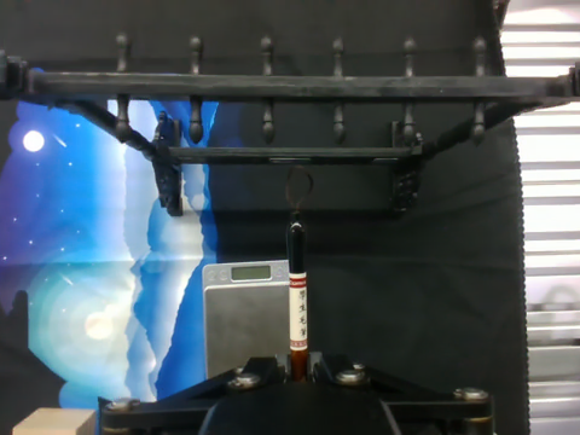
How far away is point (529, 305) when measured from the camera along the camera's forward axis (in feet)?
2.005

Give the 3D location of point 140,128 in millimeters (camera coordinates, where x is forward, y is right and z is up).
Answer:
(613, -165, 99)

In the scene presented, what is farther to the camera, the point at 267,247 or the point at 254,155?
the point at 267,247

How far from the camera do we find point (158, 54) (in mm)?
615

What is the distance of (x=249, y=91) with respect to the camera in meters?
0.265

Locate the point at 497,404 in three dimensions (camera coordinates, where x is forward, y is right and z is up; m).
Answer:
(0.607, 0.231, -0.208)

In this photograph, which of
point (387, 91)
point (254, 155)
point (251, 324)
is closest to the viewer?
point (387, 91)

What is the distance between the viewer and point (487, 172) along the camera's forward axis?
0.615 metres

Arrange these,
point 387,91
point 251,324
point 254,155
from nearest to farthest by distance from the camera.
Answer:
point 387,91 → point 254,155 → point 251,324

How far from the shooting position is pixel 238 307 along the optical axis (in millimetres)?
591

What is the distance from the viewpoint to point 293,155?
487 mm

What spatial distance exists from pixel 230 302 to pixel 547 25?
478 mm

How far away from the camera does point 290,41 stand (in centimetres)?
61.6

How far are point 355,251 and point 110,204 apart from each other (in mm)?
275

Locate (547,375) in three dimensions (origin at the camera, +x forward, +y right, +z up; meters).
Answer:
(0.609, 0.290, -0.177)

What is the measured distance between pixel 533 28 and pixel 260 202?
0.371 meters

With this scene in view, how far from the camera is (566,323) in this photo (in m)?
0.611

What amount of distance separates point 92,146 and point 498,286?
0.479m

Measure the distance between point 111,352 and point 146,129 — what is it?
0.805ft

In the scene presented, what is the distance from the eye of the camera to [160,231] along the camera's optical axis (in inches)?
23.88

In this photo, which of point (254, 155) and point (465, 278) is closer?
point (254, 155)

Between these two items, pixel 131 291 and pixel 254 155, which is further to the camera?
pixel 131 291

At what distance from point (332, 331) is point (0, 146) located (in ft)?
1.366
